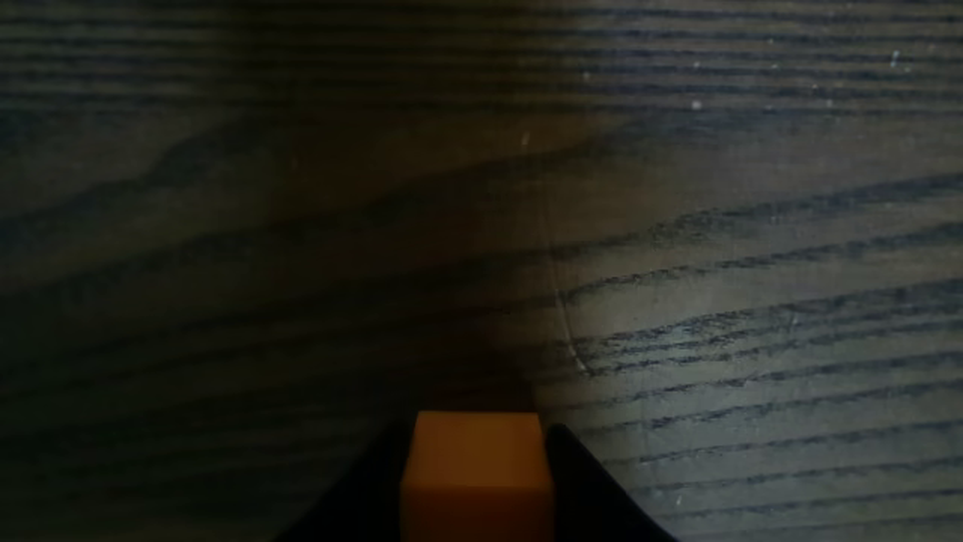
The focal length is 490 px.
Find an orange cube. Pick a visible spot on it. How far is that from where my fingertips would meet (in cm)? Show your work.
Where the fingertips would meet: at (472, 452), depth ≈ 9.6 cm
Orange cube: at (476, 482), depth ≈ 7.9 cm
Forward = object depth − fingertip depth = 7.9 − 9.6 = -1.7 cm
Right of the fingertips ≈ 0.1 cm
Down from the fingertips ≈ -0.2 cm
Distance = √(forward² + right² + down²) = √((-1.7)² + 0.1² + (-0.2)²) = 1.7 cm
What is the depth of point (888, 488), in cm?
10.6
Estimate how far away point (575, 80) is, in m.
0.09
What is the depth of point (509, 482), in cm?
7.9
